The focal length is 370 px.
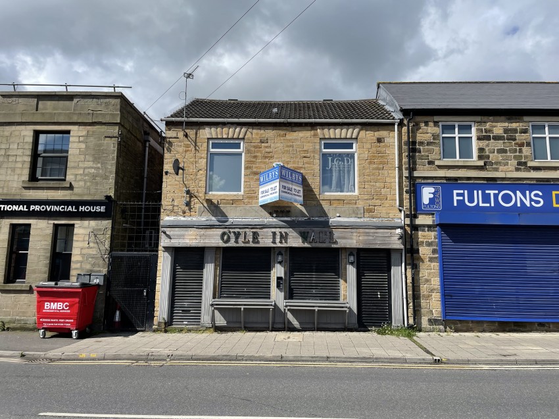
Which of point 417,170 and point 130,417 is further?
point 417,170

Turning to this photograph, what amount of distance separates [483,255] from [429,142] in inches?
150

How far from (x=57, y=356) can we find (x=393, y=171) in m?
10.2

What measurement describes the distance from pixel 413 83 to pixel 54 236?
13.5 m

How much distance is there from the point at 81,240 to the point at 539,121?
48.8 feet

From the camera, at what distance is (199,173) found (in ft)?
38.5

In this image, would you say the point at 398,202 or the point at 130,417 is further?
the point at 398,202

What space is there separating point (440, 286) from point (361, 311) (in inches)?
97.7

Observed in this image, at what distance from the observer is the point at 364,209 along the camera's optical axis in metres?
11.4

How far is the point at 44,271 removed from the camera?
11.3 metres

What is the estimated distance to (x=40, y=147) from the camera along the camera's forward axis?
40.1ft

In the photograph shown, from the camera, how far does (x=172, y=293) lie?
11227 millimetres

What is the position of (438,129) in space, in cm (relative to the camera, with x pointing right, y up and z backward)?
(506, 252, -1173)

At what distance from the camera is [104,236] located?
11.5 meters

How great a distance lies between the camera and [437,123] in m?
11.8

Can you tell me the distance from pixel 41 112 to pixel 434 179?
12.8m

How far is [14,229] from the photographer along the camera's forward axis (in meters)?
11.8

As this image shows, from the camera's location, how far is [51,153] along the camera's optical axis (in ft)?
39.9

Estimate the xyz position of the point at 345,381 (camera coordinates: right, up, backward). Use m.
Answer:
(1.17, -3.05, -6.55)

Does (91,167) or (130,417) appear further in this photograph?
(91,167)

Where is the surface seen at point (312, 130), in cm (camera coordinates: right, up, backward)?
(106, 253, -1186)
